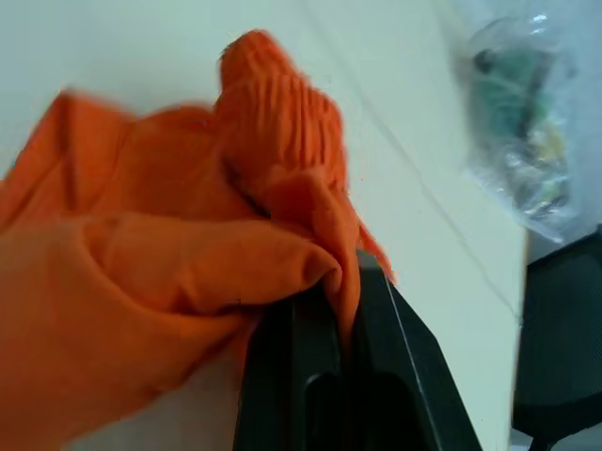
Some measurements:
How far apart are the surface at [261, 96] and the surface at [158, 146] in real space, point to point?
Somewhere around 5.9 centimetres.
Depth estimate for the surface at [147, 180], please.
The surface at [147, 180] sits about 13.3 centimetres away.
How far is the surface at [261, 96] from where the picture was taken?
Looks like 9.8 centimetres.
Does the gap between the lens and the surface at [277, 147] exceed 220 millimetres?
No
